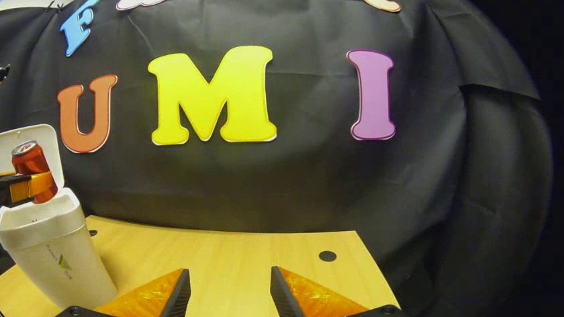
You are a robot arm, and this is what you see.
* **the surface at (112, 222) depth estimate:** 0.625 m
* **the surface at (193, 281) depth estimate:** 0.430 m
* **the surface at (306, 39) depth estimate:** 0.549 m
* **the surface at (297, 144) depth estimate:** 0.601 m
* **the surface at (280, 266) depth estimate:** 0.543 m
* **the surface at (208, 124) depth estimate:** 0.568 m
